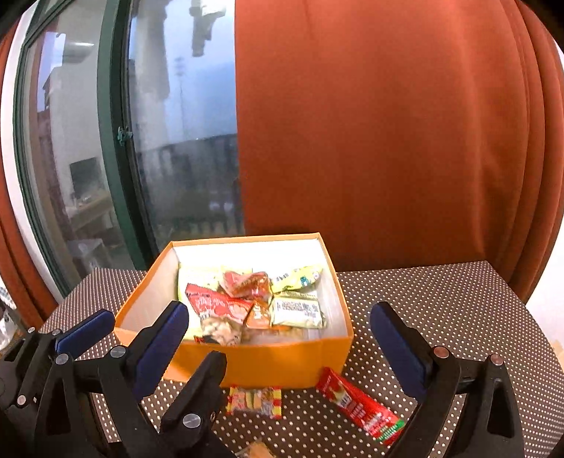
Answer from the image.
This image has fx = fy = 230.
Tell me how far it is between the long red wrapper @ (359, 407) and the box @ (243, 367).
Answer: 136 millimeters
Going by depth from the camera, is the long red wrapper @ (359, 407) the nearer one relative to point (431, 102)? True or false?
Answer: True
Checking: how far is the box @ (243, 367) from my camera right now?
Answer: 210 millimeters
Camera-to-brown tablecloth @ (446, 300) range?
Answer: 350 millimeters
Give the 3D distance separating the heavy rust-orange curtain @ (391, 134) and the short red-and-yellow striped packet @ (254, 402).
Answer: 456 millimeters
Give me the depth of the heavy rust-orange curtain @ (391, 134).
Answer: 346 millimeters
Are the camera and the short red-and-yellow striped packet @ (254, 402) more than 94 millimeters apart? True or false?
Answer: True
